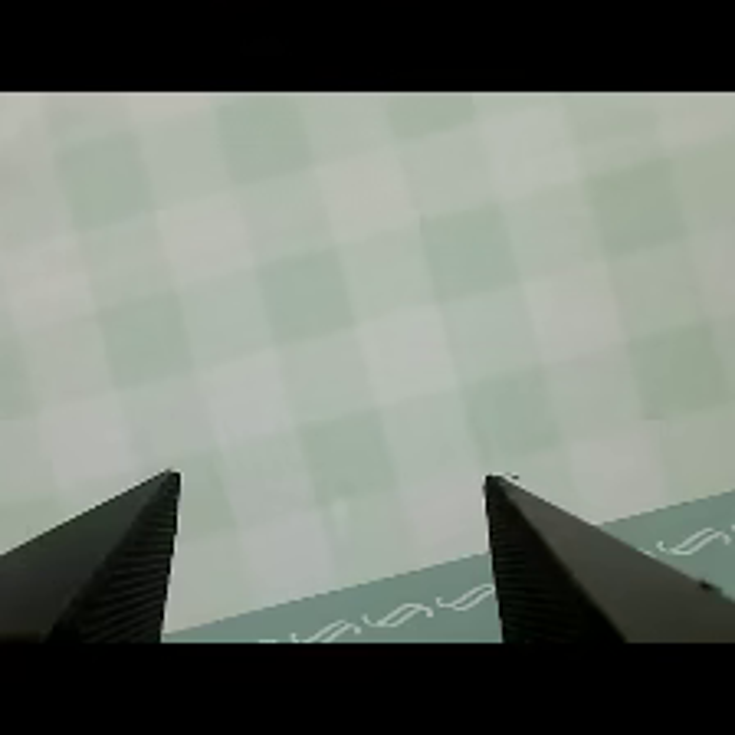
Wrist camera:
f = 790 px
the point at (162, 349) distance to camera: 36 cm
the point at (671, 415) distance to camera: 35 cm
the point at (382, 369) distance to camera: 36 cm
